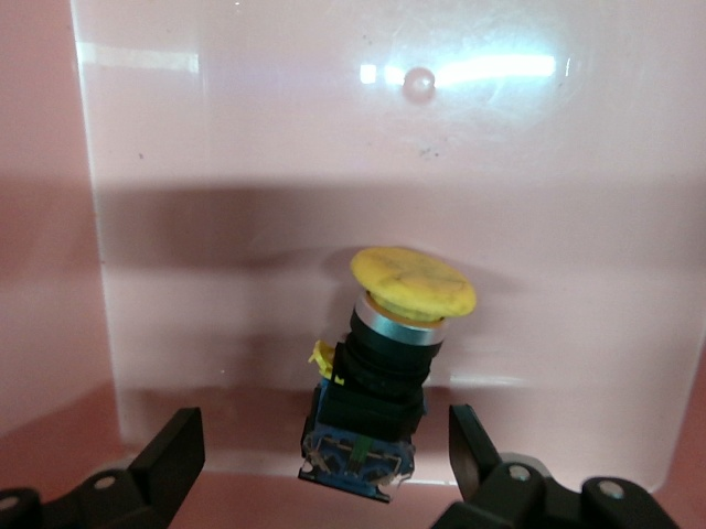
Find the depth of the surface at x=404, y=83.
0.134 m

Which is farther from the spot the photo was taken from, the surface at x=205, y=299 or the surface at x=373, y=447?
the surface at x=205, y=299

What's the depth of the surface at x=353, y=347 in this frame?
0.130 m

From the surface at x=118, y=499, how far is the surface at x=353, y=347?
0.070 m

Which one is more in the foreground, the surface at x=524, y=170 or the surface at x=118, y=499?
the surface at x=118, y=499

What's the depth of the surface at x=139, y=243 in this frame?
0.151 m

Tell me the distance between the surface at x=373, y=447 and the surface at x=205, y=299.
0.078 m

